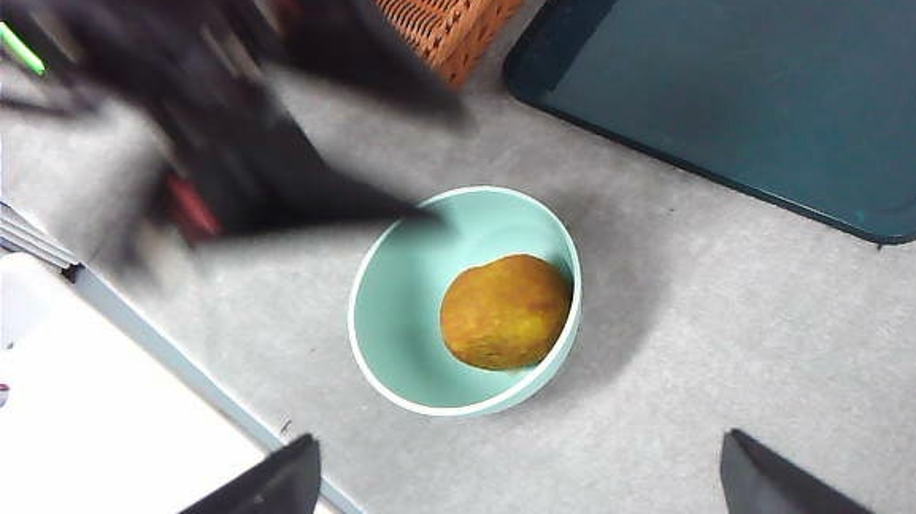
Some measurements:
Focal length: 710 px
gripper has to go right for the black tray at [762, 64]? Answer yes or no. Yes
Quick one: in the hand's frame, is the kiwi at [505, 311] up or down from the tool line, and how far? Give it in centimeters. 6.5 cm down
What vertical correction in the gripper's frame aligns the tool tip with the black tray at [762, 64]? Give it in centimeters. 4.1 cm up
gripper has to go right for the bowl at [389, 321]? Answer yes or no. No
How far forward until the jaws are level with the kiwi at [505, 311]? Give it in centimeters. 21.1 cm
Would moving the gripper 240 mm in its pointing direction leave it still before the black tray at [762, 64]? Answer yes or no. Yes
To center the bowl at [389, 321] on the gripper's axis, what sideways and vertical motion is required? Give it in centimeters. 7.1 cm left, 8.5 cm down
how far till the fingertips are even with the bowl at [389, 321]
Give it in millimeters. 245 mm
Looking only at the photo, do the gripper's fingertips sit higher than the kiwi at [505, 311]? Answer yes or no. No
